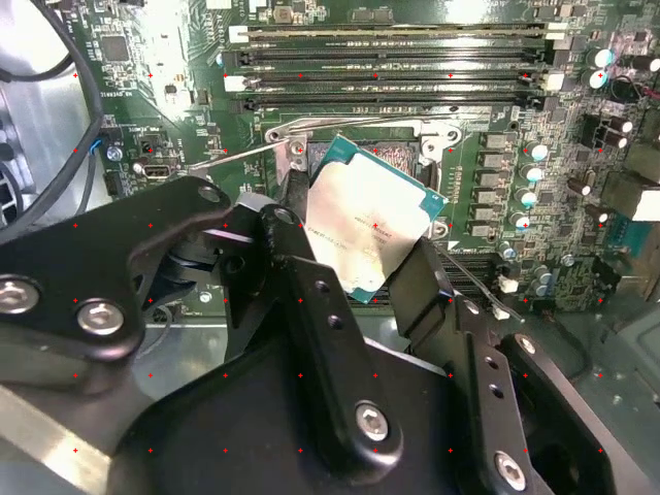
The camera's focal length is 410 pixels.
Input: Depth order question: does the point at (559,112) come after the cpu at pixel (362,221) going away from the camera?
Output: yes
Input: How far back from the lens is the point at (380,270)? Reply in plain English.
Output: The camera sees the point at (380,270) at a depth of 6.1 inches.
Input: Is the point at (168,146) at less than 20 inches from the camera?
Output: yes
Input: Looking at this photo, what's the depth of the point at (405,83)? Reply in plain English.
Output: The depth at the point at (405,83) is 8.1 inches.
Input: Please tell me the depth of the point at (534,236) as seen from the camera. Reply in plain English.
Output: The estimated depth of the point at (534,236) from the camera is 9.8 inches.
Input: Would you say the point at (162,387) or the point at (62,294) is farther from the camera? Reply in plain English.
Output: Looking at the point at (162,387) and the point at (62,294), the one further back is the point at (162,387).
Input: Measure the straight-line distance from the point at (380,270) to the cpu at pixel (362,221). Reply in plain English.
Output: The distance of the point at (380,270) from the cpu at pixel (362,221) is about 0.9 inches.
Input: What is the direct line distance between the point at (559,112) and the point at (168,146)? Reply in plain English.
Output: The Euclidean distance from the point at (559,112) to the point at (168,146) measures 8.3 inches.
